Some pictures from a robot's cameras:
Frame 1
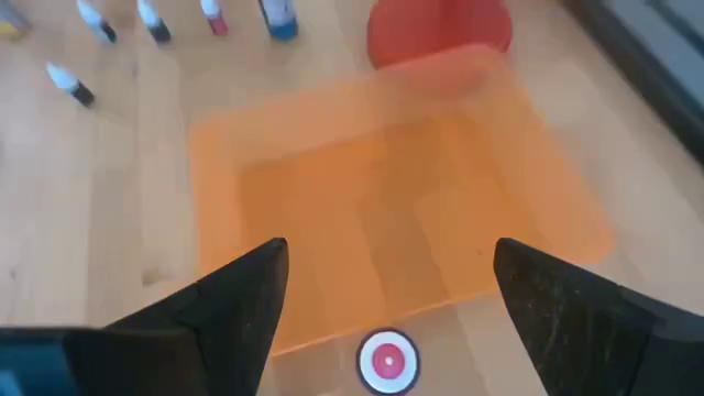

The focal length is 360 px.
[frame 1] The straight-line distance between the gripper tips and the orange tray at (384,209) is 19.5 centimetres.
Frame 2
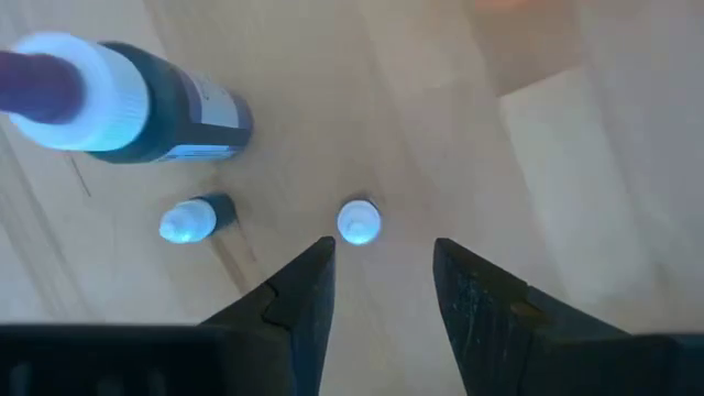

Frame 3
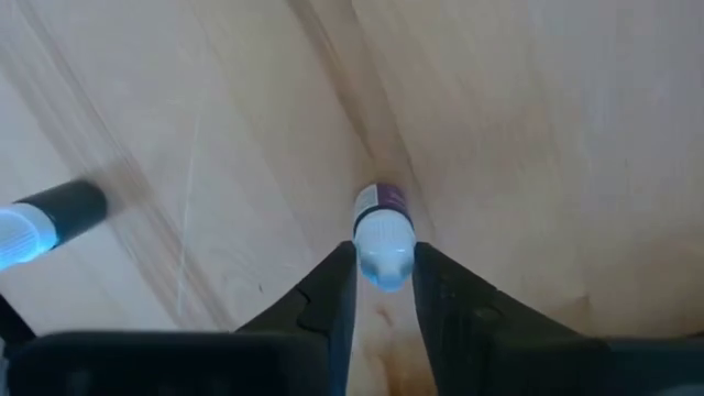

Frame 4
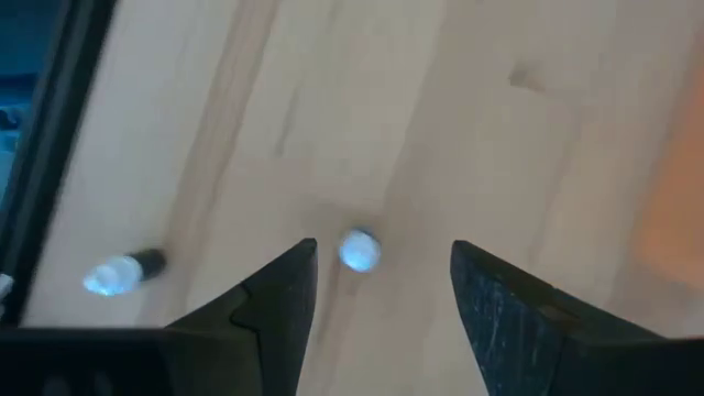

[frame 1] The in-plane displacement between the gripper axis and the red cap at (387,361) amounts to 1.4 centimetres right and 13.9 centimetres down.
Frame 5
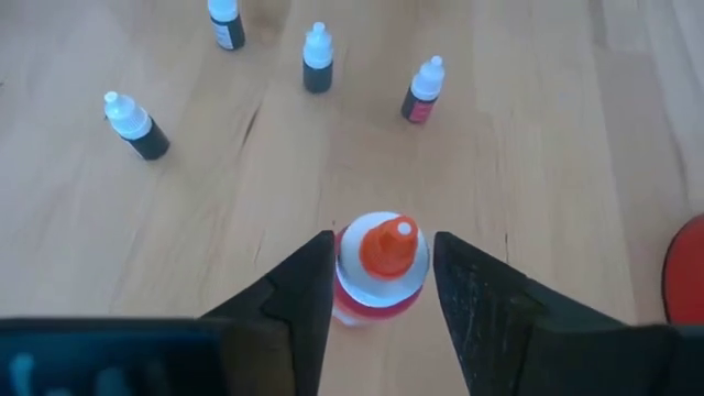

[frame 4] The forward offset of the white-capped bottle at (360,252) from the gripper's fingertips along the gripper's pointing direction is 5.5 centimetres.
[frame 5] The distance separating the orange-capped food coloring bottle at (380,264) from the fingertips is 0.7 centimetres.
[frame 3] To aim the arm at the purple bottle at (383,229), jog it 0.2 centimetres left and 1.4 centimetres up.
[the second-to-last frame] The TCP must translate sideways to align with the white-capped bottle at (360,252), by 0.7 centimetres left.
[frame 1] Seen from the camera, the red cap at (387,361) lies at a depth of 25.0 centimetres.
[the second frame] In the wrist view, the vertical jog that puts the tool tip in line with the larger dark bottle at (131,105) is 4.7 centimetres up.
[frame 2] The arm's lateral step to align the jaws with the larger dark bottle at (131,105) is 6.4 centimetres left.
